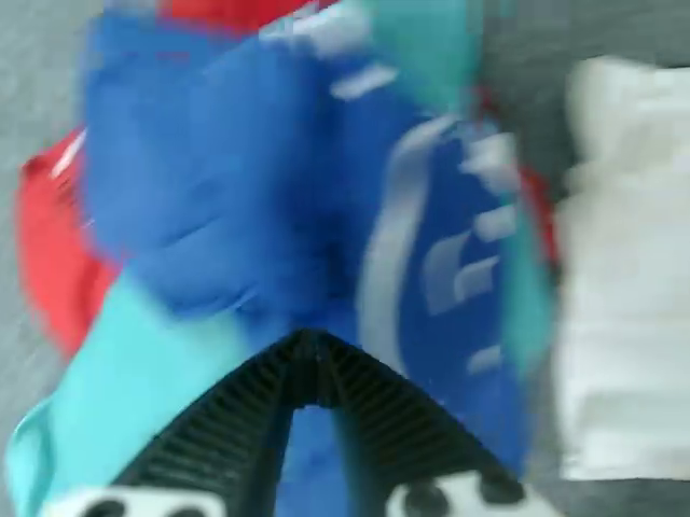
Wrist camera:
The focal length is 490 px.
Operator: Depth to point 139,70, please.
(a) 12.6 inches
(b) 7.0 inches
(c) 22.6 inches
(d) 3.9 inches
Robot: (b) 7.0 inches
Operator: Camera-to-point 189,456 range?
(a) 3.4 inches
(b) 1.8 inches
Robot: (a) 3.4 inches
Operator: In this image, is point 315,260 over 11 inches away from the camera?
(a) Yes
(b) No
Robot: (b) No
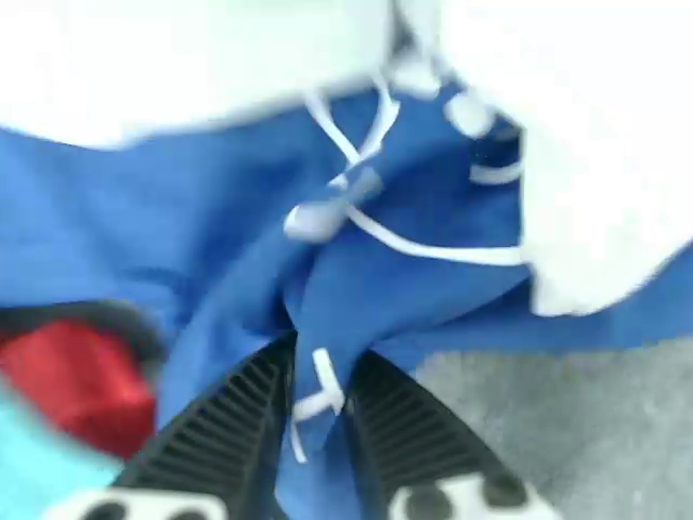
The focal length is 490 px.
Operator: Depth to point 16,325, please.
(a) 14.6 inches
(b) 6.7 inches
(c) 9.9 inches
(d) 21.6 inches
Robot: (b) 6.7 inches
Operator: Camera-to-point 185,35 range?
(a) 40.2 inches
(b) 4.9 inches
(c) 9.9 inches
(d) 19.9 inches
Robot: (b) 4.9 inches
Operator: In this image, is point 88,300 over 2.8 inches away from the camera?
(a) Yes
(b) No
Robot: (a) Yes
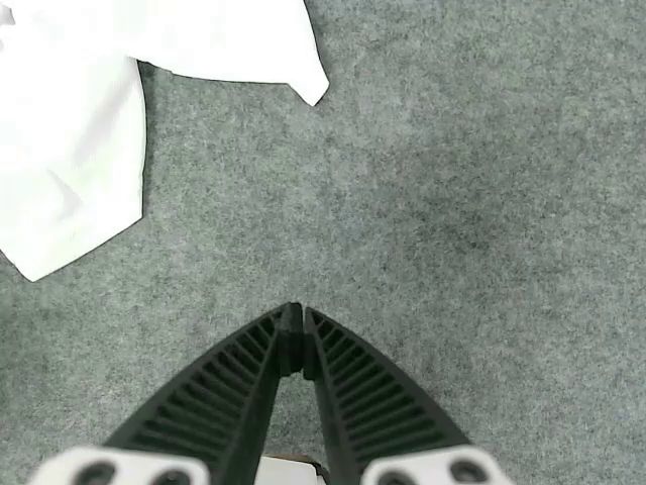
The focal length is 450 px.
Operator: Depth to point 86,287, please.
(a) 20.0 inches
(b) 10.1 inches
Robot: (b) 10.1 inches
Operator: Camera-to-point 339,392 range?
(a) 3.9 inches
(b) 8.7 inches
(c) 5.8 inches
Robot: (a) 3.9 inches
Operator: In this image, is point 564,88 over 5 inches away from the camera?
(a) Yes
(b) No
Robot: (a) Yes
